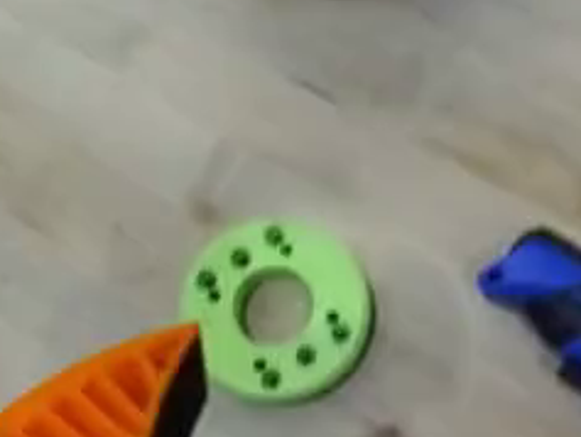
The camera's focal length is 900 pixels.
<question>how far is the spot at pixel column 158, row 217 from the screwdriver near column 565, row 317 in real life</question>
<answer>Roughly 20.8 cm.</answer>
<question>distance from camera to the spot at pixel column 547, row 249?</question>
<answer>Roughly 39.4 cm.</answer>
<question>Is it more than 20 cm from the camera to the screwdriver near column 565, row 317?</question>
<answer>Yes.</answer>
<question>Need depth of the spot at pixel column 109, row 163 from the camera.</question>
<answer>Roughly 47.8 cm.</answer>
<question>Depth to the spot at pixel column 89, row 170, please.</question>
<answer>Roughly 47.8 cm.</answer>
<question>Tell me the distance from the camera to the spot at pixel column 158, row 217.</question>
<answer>Roughly 46.5 cm.</answer>
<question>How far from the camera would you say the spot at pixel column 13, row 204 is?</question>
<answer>Roughly 47.8 cm.</answer>
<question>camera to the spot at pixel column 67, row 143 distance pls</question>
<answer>Roughly 48.5 cm.</answer>
